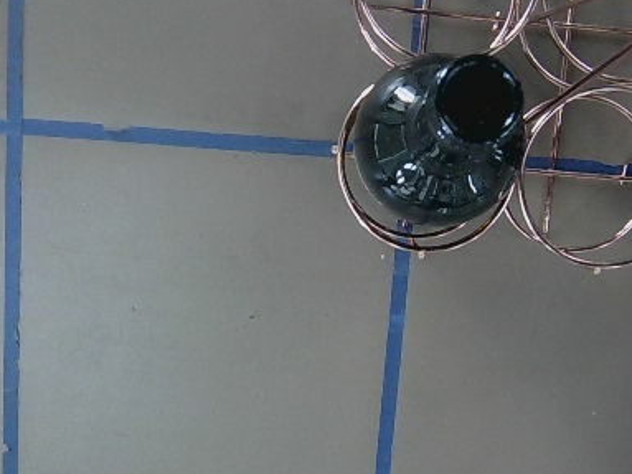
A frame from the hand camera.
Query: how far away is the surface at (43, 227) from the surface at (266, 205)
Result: 14.0cm
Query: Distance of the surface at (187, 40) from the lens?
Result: 47.3cm
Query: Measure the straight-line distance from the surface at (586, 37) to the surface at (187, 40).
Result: 24.2cm
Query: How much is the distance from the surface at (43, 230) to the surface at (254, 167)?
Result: 13.9cm
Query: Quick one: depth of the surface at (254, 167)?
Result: 47.9cm
